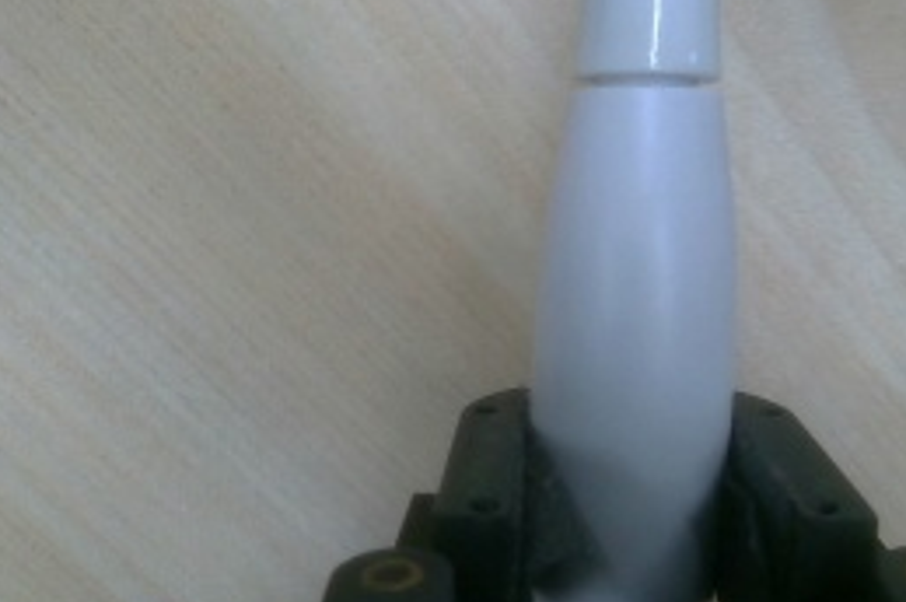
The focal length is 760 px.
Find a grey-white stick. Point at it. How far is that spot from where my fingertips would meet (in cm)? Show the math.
Where the fingertips would meet: at (608, 443), depth ≈ 11.2 cm
Grey-white stick: at (631, 330), depth ≈ 8.2 cm
Forward = object depth - fingertip depth = 8.2 - 11.2 = -3.0 cm
Right of the fingertips ≈ 0.0 cm
Down from the fingertips ≈ -1.4 cm
Distance = sqrt(forward^2 + right^2 + down^2) = sqrt((-3.0)^2 + 0.0^2 + (-1.4)^2) = 3.3 cm
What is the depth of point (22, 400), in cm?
12.4
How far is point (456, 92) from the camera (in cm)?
11.4
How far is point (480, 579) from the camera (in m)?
0.073
